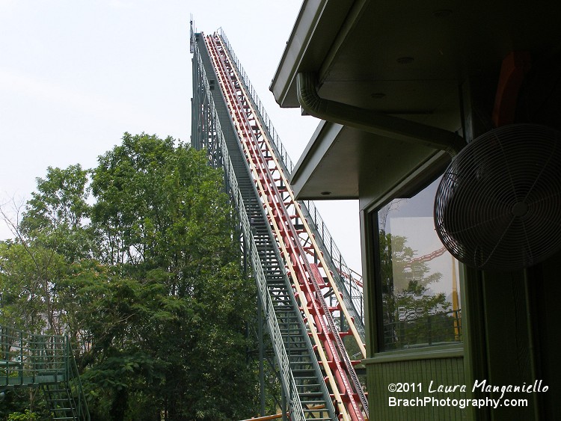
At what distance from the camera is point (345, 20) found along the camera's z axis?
11.4ft

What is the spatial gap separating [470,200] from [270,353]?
19002mm

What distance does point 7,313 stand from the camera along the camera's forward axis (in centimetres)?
2036

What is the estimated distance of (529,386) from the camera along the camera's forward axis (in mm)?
3814

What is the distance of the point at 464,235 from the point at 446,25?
3.46 ft

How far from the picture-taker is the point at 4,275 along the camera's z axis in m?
22.1

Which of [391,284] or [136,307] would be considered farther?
[136,307]

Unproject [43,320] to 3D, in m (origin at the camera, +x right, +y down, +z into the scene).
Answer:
(-7.14, 3.32, 20.66)

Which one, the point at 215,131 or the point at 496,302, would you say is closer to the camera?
the point at 496,302

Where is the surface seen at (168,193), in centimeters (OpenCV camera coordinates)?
(-390, -60, 2384)

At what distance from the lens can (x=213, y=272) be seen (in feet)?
74.3

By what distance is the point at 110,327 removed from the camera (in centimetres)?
1950

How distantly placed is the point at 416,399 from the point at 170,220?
19.4m

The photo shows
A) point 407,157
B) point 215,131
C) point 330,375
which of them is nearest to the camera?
point 407,157

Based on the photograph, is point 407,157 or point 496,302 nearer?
point 496,302

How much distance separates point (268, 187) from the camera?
78.3 feet

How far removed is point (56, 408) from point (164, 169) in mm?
11836

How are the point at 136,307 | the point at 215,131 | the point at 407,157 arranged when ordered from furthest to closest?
the point at 215,131
the point at 136,307
the point at 407,157

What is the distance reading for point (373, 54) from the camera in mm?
3777

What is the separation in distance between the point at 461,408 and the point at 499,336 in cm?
62

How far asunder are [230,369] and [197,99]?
59.7 ft

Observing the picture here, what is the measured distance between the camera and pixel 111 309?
65.1 feet

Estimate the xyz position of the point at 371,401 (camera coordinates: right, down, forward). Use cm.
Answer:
(83, 174, 625)
